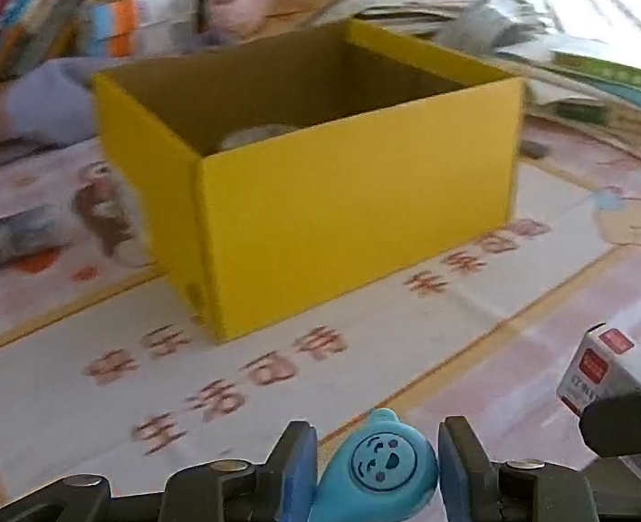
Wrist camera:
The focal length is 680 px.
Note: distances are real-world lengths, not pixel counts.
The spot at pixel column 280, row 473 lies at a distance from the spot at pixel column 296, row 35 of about 508 mm.
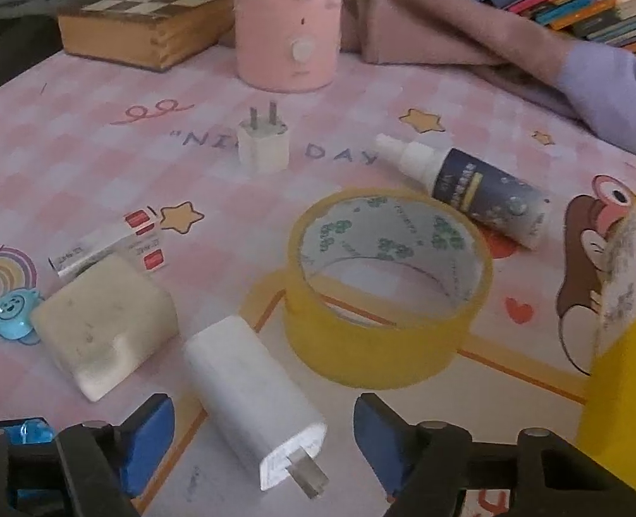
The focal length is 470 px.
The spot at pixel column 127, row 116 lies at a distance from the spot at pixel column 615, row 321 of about 350 mm.
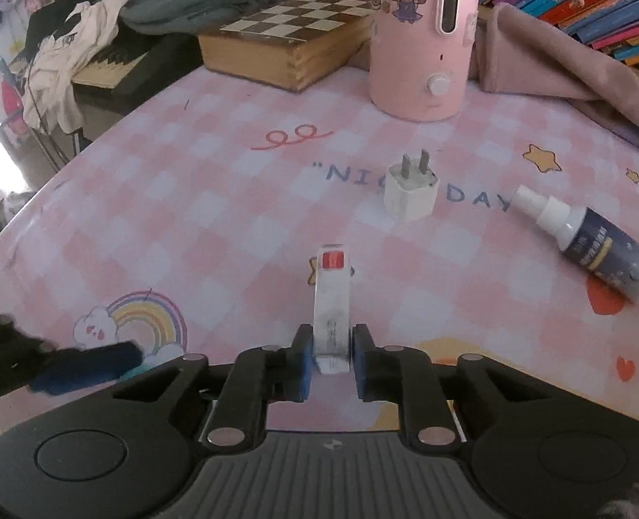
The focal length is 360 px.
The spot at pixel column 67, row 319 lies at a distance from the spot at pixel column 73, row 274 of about 37 mm.
